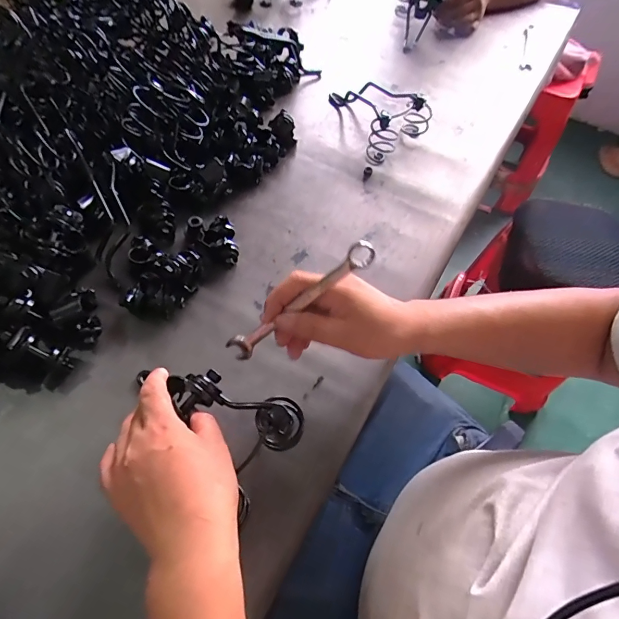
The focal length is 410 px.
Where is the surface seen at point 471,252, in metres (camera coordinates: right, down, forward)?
(0.585, -0.204, 1.464)

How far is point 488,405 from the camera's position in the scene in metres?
1.090

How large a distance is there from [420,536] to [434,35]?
89.6 centimetres

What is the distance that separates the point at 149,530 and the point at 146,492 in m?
0.024

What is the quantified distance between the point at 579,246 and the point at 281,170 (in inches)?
28.17

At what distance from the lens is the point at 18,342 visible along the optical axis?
395 mm

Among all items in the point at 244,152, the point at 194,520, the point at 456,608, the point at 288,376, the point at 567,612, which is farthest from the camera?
the point at 244,152

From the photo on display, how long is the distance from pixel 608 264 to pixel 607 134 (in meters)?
1.319

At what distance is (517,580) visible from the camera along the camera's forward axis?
28.4cm

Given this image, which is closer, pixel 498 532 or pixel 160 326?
pixel 498 532

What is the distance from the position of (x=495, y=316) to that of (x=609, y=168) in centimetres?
187.5

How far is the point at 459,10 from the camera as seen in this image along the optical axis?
798mm

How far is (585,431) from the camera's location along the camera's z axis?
3.592 ft

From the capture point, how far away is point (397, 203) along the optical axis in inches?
23.35

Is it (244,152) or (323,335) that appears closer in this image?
(323,335)

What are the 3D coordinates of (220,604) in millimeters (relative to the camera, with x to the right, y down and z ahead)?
(-55, 181, 249)

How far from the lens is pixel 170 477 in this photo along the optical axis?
28.1 cm

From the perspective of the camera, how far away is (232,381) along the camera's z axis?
1.462 ft

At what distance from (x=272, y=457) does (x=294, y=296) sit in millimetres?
168

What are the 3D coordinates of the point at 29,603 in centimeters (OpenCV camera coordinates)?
(-22.7, 23.9, 32.9)

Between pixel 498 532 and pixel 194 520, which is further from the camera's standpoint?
pixel 498 532

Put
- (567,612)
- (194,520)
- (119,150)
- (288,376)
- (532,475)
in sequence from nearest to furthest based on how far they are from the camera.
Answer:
1. (567,612)
2. (194,520)
3. (532,475)
4. (288,376)
5. (119,150)

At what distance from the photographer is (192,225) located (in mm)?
511
